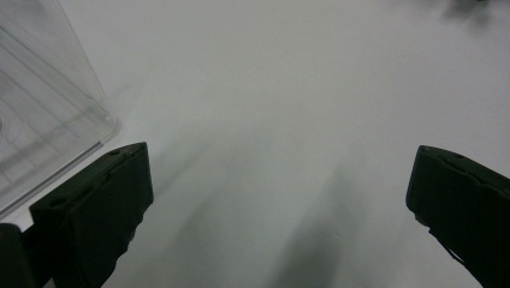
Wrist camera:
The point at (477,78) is 0 mm above the work surface.
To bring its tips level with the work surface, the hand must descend 27 mm.
